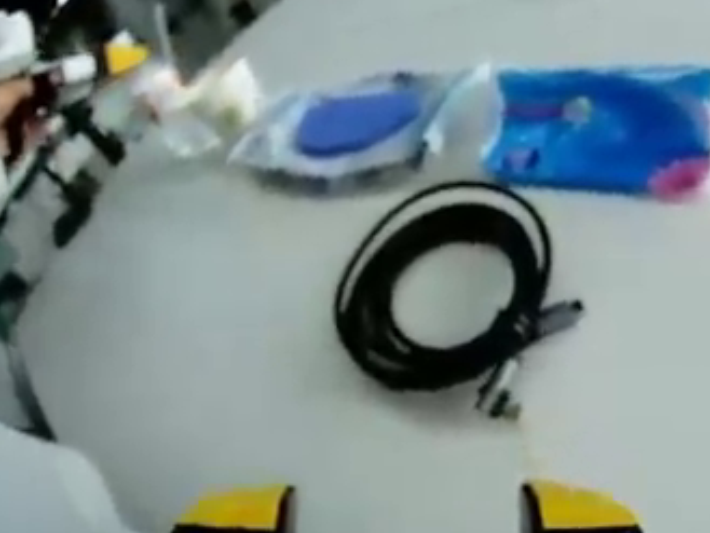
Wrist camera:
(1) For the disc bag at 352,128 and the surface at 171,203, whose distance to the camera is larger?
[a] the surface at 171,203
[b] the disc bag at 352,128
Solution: [a]
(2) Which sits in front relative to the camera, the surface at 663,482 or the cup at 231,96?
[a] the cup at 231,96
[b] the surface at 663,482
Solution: [b]
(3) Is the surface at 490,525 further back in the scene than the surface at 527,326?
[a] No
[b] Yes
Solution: [a]
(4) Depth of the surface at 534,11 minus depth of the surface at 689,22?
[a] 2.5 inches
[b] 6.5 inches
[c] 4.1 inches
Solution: [c]
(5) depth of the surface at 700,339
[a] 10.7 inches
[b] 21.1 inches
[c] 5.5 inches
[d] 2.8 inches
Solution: [c]
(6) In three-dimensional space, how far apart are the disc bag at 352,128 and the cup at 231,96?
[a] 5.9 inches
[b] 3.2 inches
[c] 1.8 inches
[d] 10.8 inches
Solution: [a]
